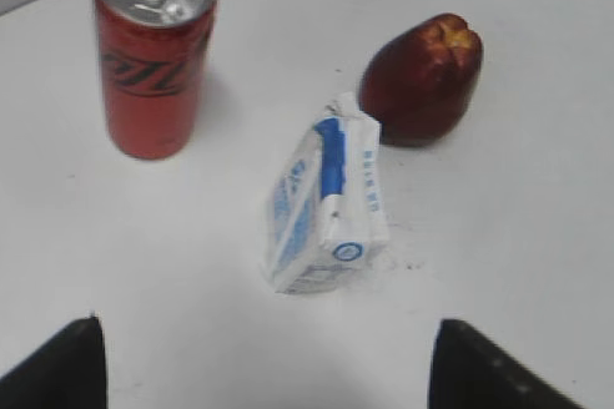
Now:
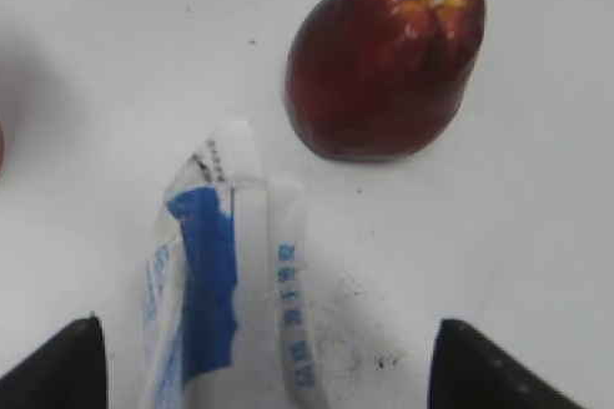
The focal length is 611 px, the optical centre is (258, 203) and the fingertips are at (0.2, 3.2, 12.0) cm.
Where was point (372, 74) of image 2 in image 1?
[413, 86]
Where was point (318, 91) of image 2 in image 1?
[379, 98]
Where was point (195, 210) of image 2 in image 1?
[328, 128]
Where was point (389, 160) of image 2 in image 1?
[421, 144]
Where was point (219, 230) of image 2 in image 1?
[337, 138]
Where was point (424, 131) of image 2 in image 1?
[444, 124]
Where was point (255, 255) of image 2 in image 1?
[355, 147]
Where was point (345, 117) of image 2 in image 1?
[395, 113]
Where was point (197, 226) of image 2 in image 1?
[328, 136]
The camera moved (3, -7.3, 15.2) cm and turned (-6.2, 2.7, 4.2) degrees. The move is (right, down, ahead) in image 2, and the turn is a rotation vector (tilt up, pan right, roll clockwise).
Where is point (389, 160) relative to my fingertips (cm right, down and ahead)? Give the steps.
In image 1: (421, 144)
Lens distortion: small
Without the rotation = (421, 144) rotated by (6.2, -2.7, -4.2) degrees = (386, 67)
Parallax in y = 67 - 160 = -93 px
Pixels from centre = 67 - 203 = -136 px
Depth = (focal length * move down - pixels from centre * move ahead) / parallax = (611 * (-7.3) - (-136) * 15.2) / (-93) = (-4460.3 - (-2067.2)) / (-93) = -2393.1 / (-93) = 25.7 cm
Right of the camera = (x - centre x) * depth / focal length = (389 - 258) * 25.7 / 611 = 5.5 cm
Down from the camera = (y - centre y) * depth / focal length = (160 - 203) * 25.7 / 611 = -1.8 cm
From the fingertips = (right, down, depth) - fingertips = (5.5, -1.8, 25.7) - (0.2, 3.2, 12.0) = (5.3, -5.0, 13.7) cm
If I closed now, would that point be between the fingertips? no
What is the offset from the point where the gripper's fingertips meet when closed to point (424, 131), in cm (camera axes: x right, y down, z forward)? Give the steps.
In image 1: (444, 124)
Lens distortion: small
Without the rotation = (444, 124) rotated by (6.2, -2.7, -4.2) degrees = (408, 44)
Parallax in y = 44 - 131 = -87 px
Pixels from centre = 44 - 203 = -159 px
Depth = (focal length * move down - pixels from centre * move ahead) / parallax = (611 * (-7.3) - (-159) * 15.2) / (-87) = (-4460.3 - (-2416.8)) / (-87) = -2043.5 / (-87) = 23.5 cm
Right of the camera = (x - centre x) * depth / focal length = (424 - 258) * 23.5 / 611 = 6.4 cm
Down from the camera = (y - centre y) * depth / focal length = (131 - 203) * 23.5 / 611 = -2.8 cm
From the fingertips = (right, down, depth) - fingertips = (6.4, -2.8, 23.5) - (0.2, 3.2, 12.0) = (6.2, -6.0, 11.5) cm
If I closed now, would that point be between the fingertips? no
